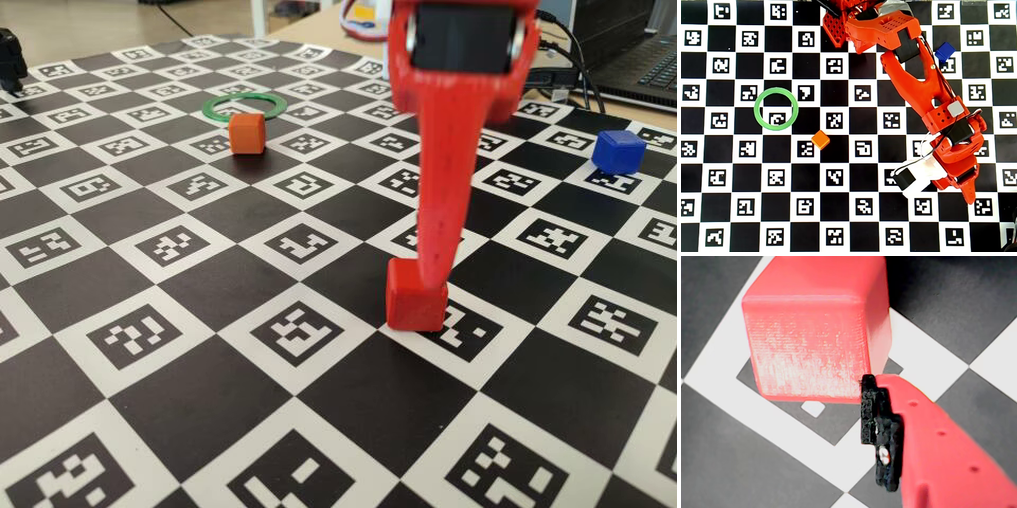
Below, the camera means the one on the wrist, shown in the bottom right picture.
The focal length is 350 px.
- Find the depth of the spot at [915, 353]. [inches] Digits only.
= 4.0
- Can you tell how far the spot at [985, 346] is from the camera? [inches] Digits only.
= 3.9
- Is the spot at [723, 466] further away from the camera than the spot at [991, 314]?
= yes
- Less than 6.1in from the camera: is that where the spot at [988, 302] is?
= yes
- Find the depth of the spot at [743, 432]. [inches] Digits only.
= 4.6
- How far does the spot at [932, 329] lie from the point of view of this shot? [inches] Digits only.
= 3.9
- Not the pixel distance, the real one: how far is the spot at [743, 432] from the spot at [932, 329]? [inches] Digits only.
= 2.8
